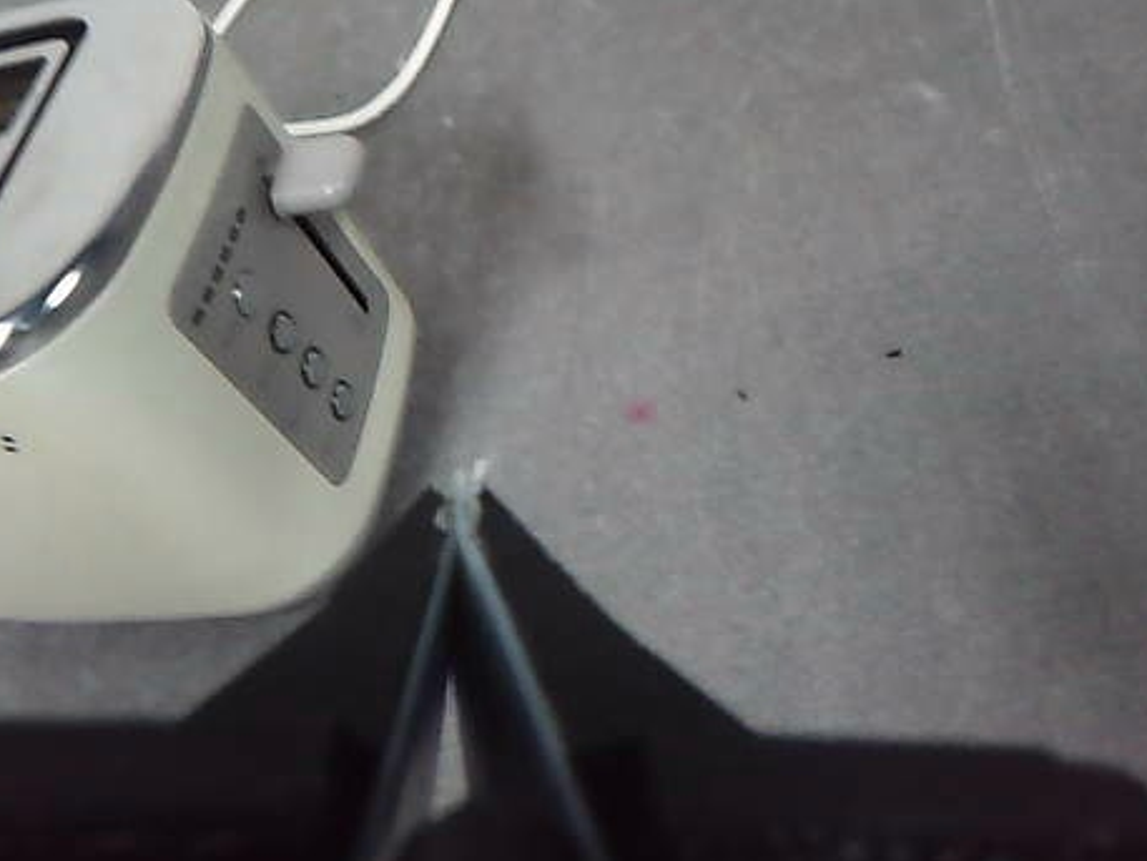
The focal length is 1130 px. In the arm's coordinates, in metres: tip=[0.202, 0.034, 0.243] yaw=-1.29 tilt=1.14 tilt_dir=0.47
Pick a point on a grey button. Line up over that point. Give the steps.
Grey button: at (314, 367)
Where the gripper would land: below the image
Error right in the image ≈ -0.115 m
Error up in the image ≈ 0.158 m
Image right, in the arm's axes = (cos(yaw), sin(yaw)) = (cos(-1.29), sin(-1.29)) = (0.277, -0.961)
Image up, in the arm's axes = (-sin(yaw), cos(yaw)) = (0.961, 0.277)
Move = error right × image right + error up × image up = -0.115 × (0.277, -0.961) + 0.158 × (0.961, 0.277) = (0.120, 0.154) m
Goal = tip + move = (0.202, 0.034) + (0.120, 0.154) = (0.322, 0.188) m
Distance to move = √(0.120² + 0.154²) = 0.195 m
Lined up to begin with (within 0.02 m)? 0.195 ≥ 0.02, so no
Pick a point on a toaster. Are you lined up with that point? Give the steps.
Toaster: at (8, 355)
Where the gripper would land: below the image
Error right in the image ≈ -0.149 m
Error up in the image ≈ 0.108 m
Image right, in the arm's axes = (cos(yaw), sin(yaw)) = (cos(-1.29), sin(-1.29)) = (0.277, -0.961)
Image up, in the arm's axes = (-sin(yaw), cos(yaw)) = (0.961, 0.277)
Move = error right × image right + error up × image up = -0.149 × (0.277, -0.961) + 0.108 × (0.961, 0.277) = (0.063, 0.173) m
Goal = tip + move = (0.202, 0.034) + (0.063, 0.173) = (0.265, 0.207) m
Distance to move = √(0.063² + 0.173²) = 0.184 m
Lined up (within 0.02 m)? 0.184 ≥ 0.02, so no
